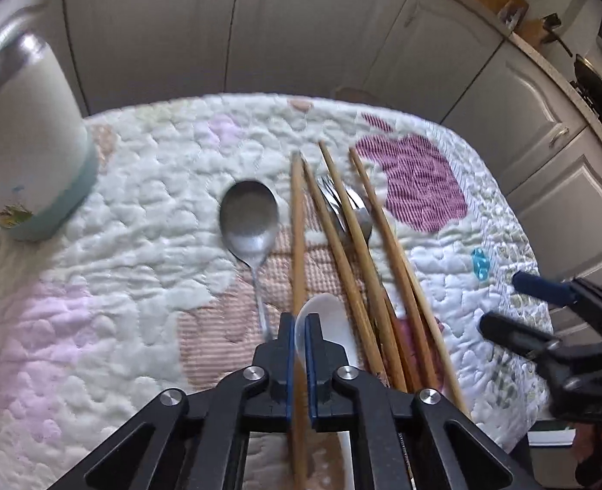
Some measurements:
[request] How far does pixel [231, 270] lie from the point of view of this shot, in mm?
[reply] 151 millimetres
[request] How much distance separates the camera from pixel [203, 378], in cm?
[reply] 12.1 centimetres
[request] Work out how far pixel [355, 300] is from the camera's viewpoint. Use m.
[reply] 0.158 metres
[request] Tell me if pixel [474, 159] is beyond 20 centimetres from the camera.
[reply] Yes
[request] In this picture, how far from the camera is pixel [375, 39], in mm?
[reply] 614 millimetres
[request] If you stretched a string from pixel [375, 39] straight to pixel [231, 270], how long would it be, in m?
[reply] 0.843 metres
